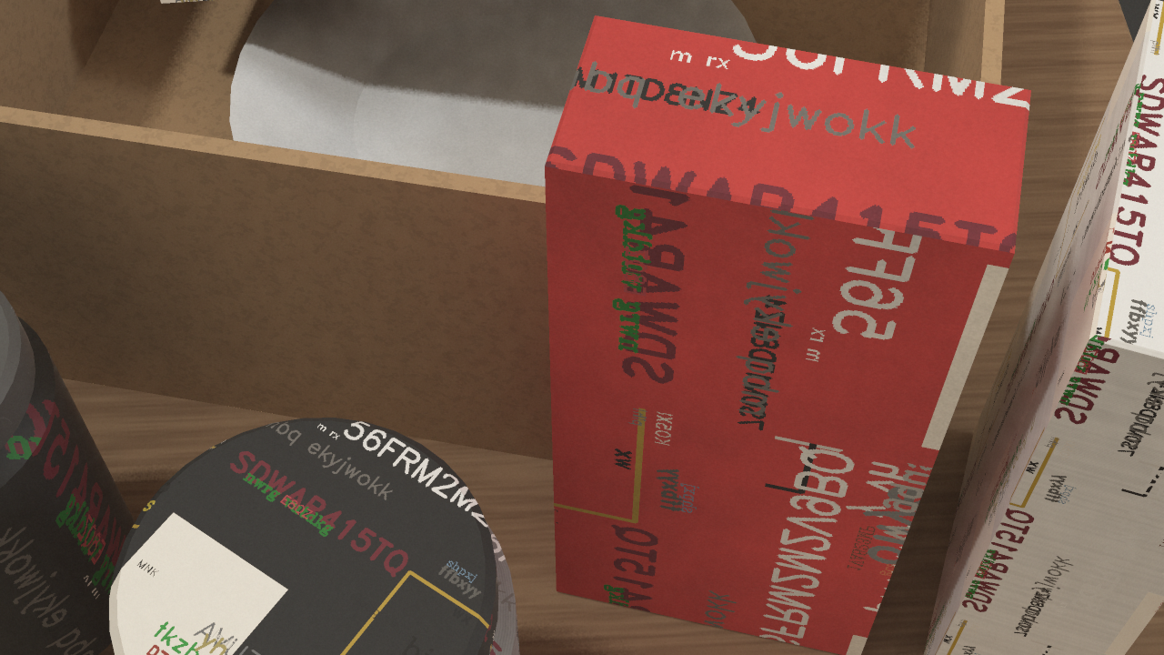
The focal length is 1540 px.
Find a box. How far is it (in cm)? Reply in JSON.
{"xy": [762, 319], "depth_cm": 30.5}
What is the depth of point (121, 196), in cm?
38.8
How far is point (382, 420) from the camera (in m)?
0.457
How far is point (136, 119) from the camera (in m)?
0.529
